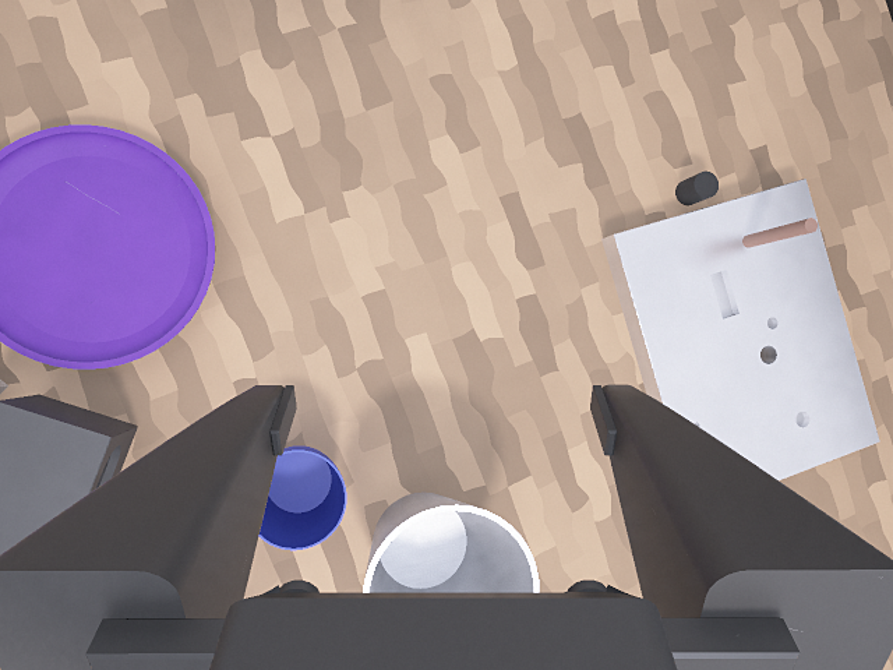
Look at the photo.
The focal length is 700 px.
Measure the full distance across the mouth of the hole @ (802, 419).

1.0 centimeters

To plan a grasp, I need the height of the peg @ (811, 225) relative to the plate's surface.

5.8 centimeters

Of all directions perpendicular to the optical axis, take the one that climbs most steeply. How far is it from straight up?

79 deg

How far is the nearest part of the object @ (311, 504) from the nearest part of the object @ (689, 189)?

27.7 centimeters

